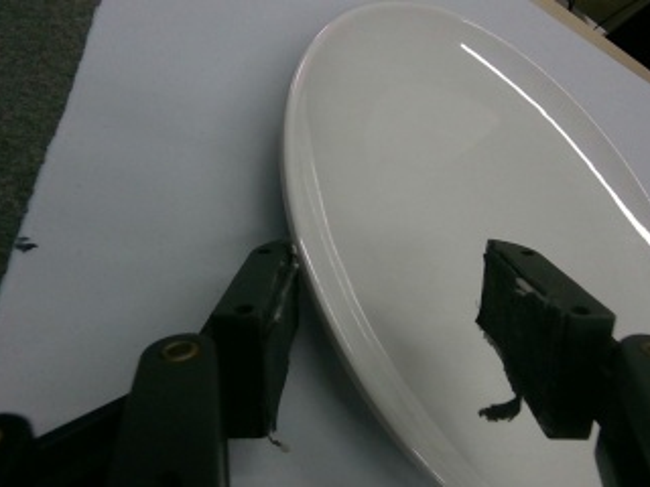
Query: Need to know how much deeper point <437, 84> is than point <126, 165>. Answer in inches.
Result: I'd say 2.9 inches.
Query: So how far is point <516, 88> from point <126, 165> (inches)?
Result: Just about 7.0 inches.
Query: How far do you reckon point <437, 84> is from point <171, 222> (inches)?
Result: 5.0 inches or so.
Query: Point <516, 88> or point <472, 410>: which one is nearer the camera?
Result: Point <472, 410>, I think.
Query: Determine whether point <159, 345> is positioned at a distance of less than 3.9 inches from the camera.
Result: yes
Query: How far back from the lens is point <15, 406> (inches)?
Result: 3.0 inches or so.
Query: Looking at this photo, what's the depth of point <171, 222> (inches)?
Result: Roughly 4.1 inches.
